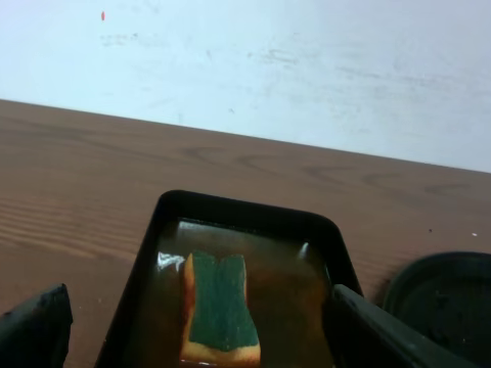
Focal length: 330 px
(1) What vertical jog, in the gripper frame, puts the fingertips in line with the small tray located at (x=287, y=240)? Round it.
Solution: 14 centimeters down.
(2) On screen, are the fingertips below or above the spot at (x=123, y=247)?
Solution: Below.
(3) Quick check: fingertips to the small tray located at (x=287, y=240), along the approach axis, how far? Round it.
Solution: 23 centimeters.
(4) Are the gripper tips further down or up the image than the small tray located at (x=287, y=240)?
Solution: Down.
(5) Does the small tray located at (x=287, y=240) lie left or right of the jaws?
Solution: Right.
